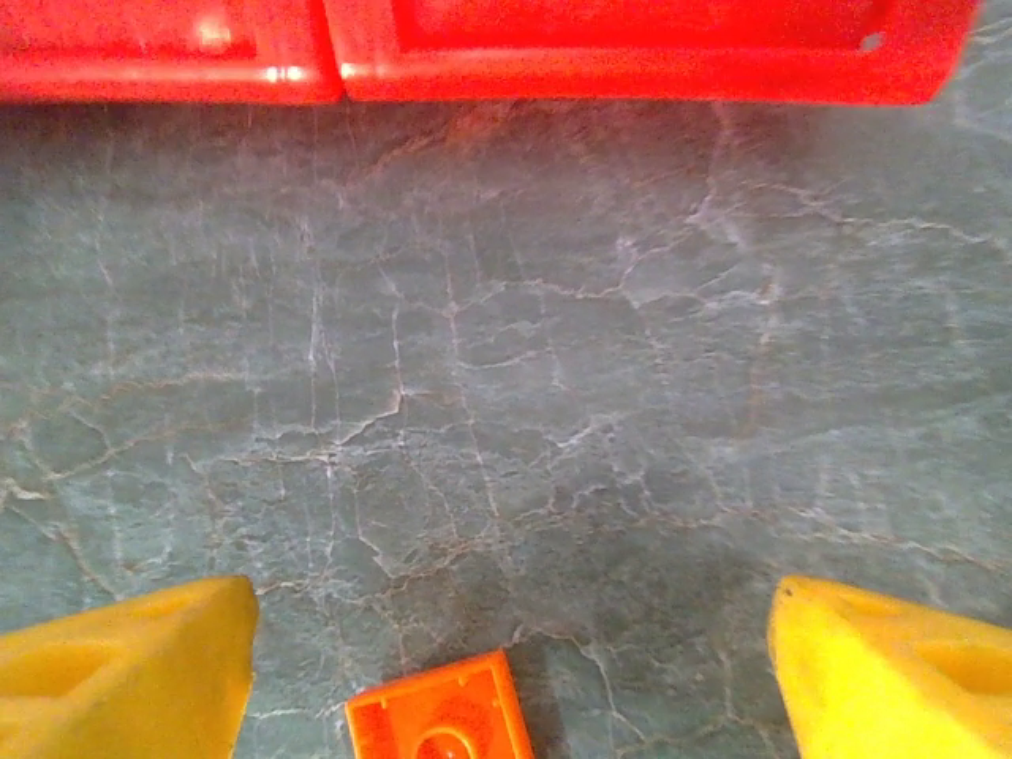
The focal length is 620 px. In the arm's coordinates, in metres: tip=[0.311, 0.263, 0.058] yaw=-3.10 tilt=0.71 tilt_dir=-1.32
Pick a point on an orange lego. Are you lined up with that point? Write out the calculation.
Orange lego: at (459, 710)
Where the gripper would land if lowered vertically: (548, 581)
Gap right in the image ≈ -0.017 m
Gap up in the image ≈ -0.023 m
Image right, in the arm's axes = (cos(yaw), sin(yaw)) = (cos(-3.10), sin(-3.10)) = (-0.999, -0.042)
Image up, in the arm's axes = (-sin(yaw), cos(yaw)) = (0.042, -0.999)
Move = gap right · image right + gap up · image up = -0.017 · (-0.999, -0.042) + (-0.023) · (0.042, -0.999) = (0.016, 0.024) m
Target = tip + move = (0.311, 0.263) + (0.016, 0.024) = (0.327, 0.287) m
Distance to move = √(0.016² + 0.024²) = 0.029 m
Lined up (within 0.02 m)? 0.029 ≥ 0.02, so no
